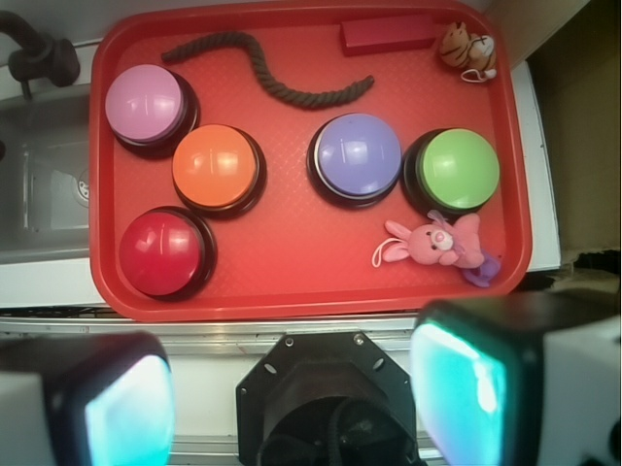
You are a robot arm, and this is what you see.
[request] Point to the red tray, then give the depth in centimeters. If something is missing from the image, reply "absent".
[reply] (292,291), 29.2 centimeters
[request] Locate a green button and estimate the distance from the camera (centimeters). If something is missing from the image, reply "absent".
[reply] (461,168), 26.8 centimeters
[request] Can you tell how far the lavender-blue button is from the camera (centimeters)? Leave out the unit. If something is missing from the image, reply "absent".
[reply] 27.2
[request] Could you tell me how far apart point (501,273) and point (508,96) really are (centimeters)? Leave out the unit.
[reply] 16.9
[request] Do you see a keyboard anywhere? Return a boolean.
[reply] false
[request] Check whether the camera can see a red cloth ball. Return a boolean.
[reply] false
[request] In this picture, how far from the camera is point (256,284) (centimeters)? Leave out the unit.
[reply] 29.2
